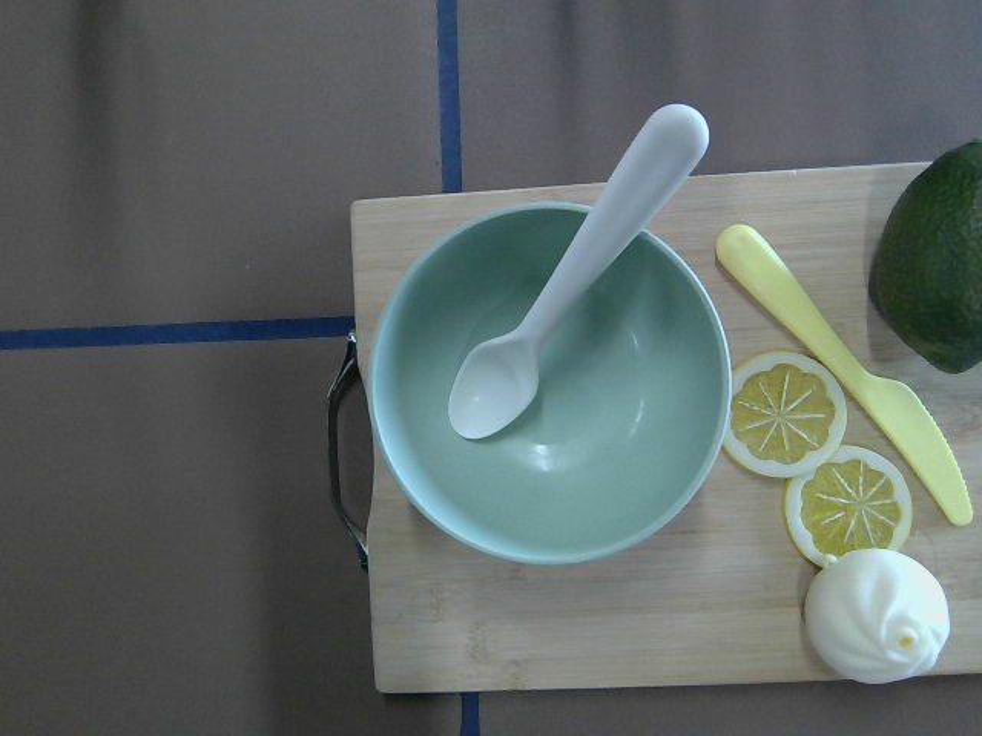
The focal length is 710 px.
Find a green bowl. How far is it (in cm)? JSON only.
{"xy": [611, 448], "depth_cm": 30.4}
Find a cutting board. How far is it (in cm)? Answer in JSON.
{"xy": [697, 606], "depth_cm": 33.4}
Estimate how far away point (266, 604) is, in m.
0.361
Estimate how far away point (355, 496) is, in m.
0.357
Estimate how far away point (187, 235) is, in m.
0.363
